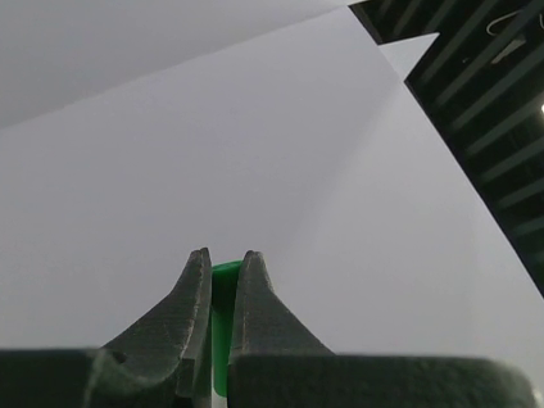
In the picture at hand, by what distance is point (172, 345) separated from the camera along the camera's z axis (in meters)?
0.080

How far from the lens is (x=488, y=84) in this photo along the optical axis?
7.063 ft

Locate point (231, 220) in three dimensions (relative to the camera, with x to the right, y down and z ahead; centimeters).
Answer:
(-6.4, 2.5, 79.0)

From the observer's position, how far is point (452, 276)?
2.585 feet

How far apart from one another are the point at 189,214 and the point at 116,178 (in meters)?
0.133

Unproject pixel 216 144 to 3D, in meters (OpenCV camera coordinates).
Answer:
(-0.093, -0.099, 0.829)

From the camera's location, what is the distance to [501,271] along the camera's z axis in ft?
2.618

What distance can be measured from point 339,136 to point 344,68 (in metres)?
0.134

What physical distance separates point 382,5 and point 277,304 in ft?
8.751

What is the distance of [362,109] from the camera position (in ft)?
2.850

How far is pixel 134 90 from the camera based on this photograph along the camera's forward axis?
0.848 m

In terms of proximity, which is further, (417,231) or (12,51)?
(417,231)

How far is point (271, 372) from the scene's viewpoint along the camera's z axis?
0.034 metres

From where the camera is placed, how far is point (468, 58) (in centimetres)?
218.6

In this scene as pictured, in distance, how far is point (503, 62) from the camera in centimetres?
204.7

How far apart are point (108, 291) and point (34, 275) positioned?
0.381 ft

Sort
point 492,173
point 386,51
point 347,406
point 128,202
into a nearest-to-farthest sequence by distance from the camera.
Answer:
point 347,406
point 128,202
point 386,51
point 492,173

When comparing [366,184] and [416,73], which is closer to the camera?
[366,184]

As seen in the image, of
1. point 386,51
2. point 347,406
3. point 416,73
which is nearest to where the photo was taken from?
point 347,406

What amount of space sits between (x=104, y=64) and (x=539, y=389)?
81.6 cm

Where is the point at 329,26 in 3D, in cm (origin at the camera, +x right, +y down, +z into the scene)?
(10.4, -32.5, 91.8)

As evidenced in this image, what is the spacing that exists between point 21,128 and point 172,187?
10.78 inches
